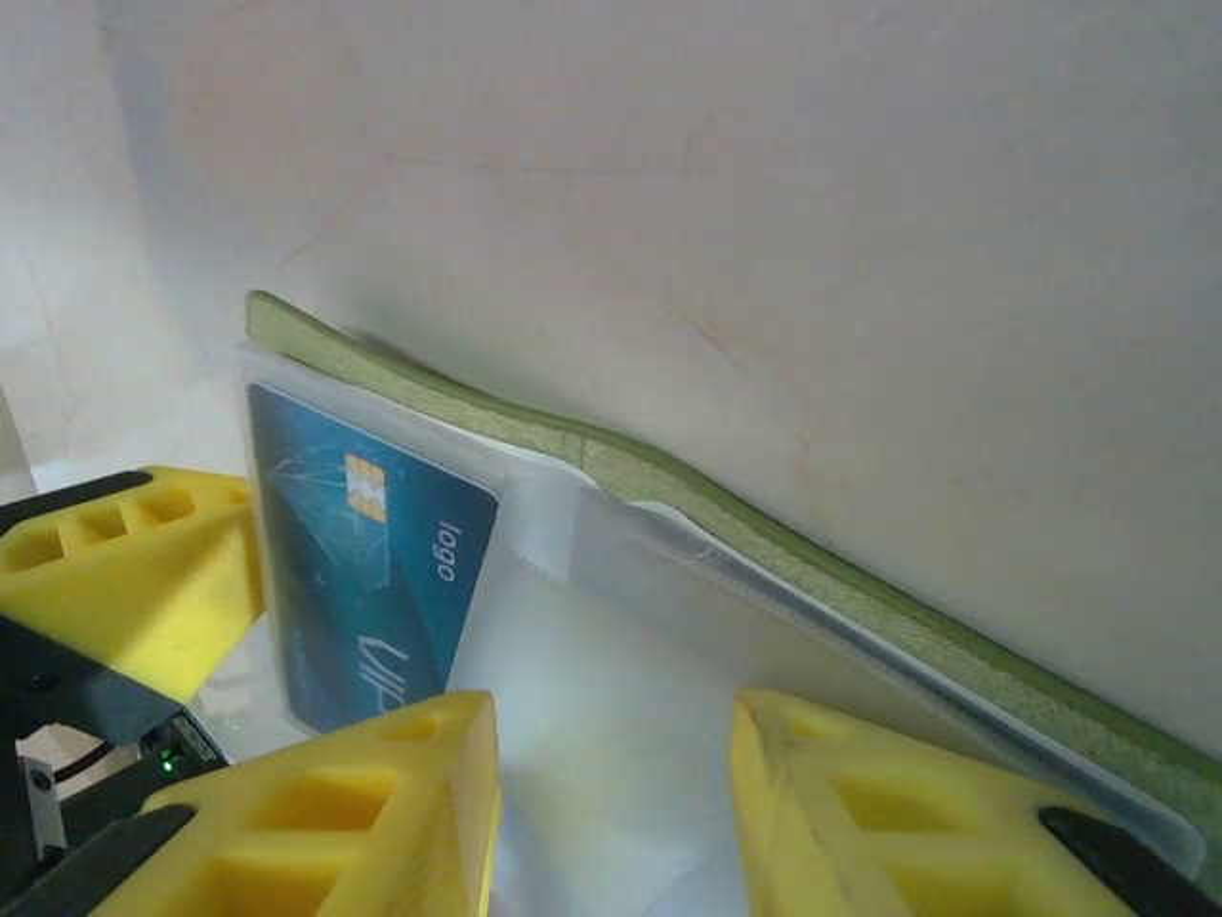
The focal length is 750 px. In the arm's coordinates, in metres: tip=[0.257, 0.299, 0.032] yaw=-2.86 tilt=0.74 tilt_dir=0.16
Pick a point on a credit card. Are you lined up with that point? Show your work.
Credit card: pixel (363, 554)
Going straight down, the gripper lands at: (689, 672)
Error right in the picture ≈ -0.059 m
Error up in the picture ≈ 0.002 m
Picture right, in the arm's axes = (cos(yaw), sin(yaw)) = (cos(-2.86), sin(-2.86)) = (-0.961, -0.278)
Picture up, in the arm's axes = (-sin(yaw), cos(yaw)) = (0.278, -0.961)
Move = error right × picture right + error up × picture up = -0.059 × (-0.961, -0.278) + 0.002 × (0.278, -0.961) = (0.057, 0.014) m
Target = tip + move = (0.257, 0.299) + (0.057, 0.014) = (0.314, 0.313) m
Distance to move = √(0.057² + 0.014²) = 0.059 m
Lined up (within 0.02 m)? 0.059 ≥ 0.02, so no
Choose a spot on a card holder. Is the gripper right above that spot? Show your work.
Card holder: pixel (764, 526)
Going straight down, the gripper lands at: (689, 672)
Error right in the picture ≈ 0.008 m
Error up in the picture ≈ 0.025 m
Picture right, in the arm's axes = (cos(yaw), sin(yaw)) = (cos(-2.86), sin(-2.86)) = (-0.961, -0.278)
Picture up, in the arm's axes = (-sin(yaw), cos(yaw)) = (0.278, -0.961)
Move = error right × picture right + error up × picture up = 0.008 × (-0.961, -0.278) + 0.025 × (0.278, -0.961) = (-0.001, -0.026) m
Target = tip + move = (0.257, 0.299) + (-0.001, -0.026) = (0.256, 0.273) m
Distance to move = √((-0.001)² + (-0.026)²) = 0.026 m
Lined up (within 0.02 m)? 0.026 ≥ 0.02, so no
